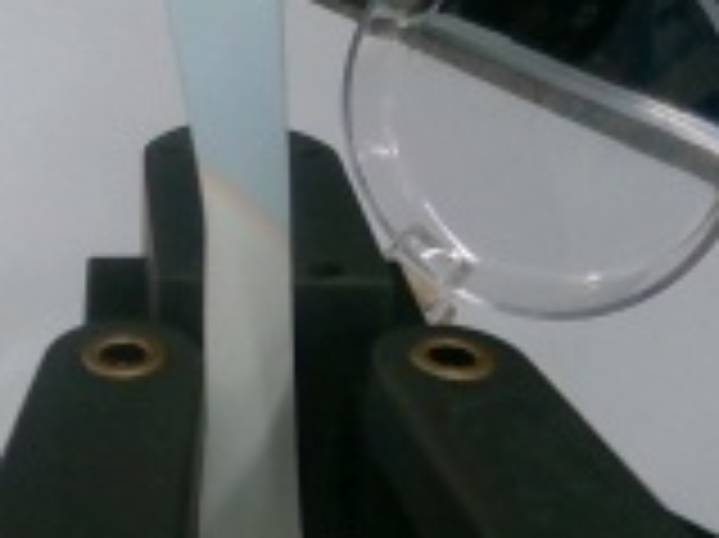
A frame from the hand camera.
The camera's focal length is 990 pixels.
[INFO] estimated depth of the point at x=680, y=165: 20 cm
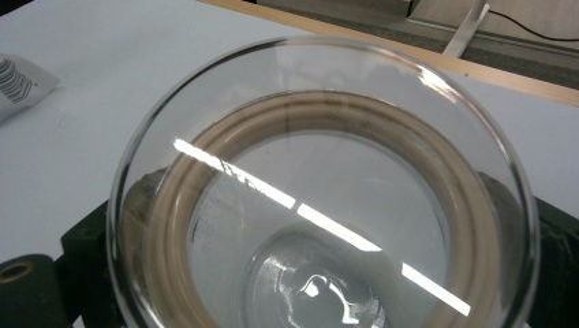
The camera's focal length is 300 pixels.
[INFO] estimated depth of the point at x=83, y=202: 19 cm
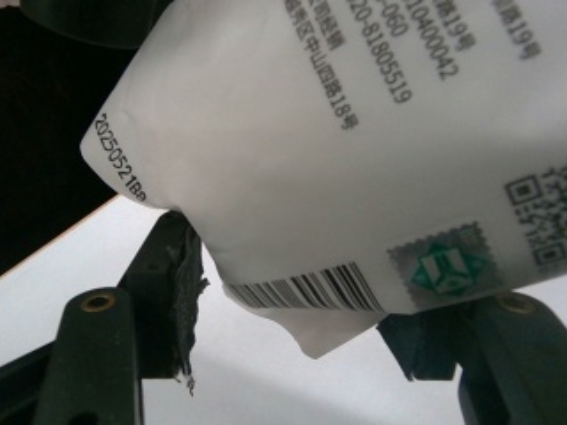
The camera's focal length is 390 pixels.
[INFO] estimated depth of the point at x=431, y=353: 8 cm
